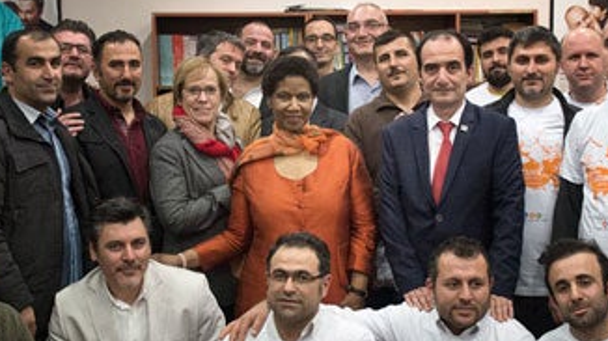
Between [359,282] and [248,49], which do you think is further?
[248,49]

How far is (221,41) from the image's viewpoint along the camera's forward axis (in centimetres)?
439

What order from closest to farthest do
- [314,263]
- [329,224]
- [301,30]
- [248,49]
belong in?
1. [314,263]
2. [329,224]
3. [248,49]
4. [301,30]

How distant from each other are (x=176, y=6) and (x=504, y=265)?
367cm

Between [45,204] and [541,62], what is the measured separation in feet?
5.60

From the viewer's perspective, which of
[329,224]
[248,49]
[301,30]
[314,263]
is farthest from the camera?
[301,30]

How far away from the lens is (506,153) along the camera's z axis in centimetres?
293

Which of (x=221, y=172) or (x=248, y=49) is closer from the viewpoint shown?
(x=221, y=172)

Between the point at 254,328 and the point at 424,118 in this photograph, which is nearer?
the point at 254,328

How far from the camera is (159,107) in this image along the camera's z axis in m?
3.96

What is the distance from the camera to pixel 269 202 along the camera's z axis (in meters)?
3.04

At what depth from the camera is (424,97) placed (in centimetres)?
338

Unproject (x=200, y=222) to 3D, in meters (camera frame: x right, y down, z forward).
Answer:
(-0.36, 0.18, 3.17)

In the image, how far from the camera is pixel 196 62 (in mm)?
3341

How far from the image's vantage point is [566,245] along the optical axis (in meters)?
2.59

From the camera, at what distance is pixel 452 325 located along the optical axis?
2.56 meters

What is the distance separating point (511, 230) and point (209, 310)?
3.26 feet

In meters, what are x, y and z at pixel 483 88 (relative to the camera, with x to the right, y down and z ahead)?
(0.76, -0.34, 3.87)

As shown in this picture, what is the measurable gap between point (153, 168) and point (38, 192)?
1.52 ft

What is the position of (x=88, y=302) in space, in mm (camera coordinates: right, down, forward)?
(-659, 405, 2775)

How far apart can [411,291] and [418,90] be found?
93 cm

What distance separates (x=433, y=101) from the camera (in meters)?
3.04

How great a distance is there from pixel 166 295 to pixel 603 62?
171 centimetres
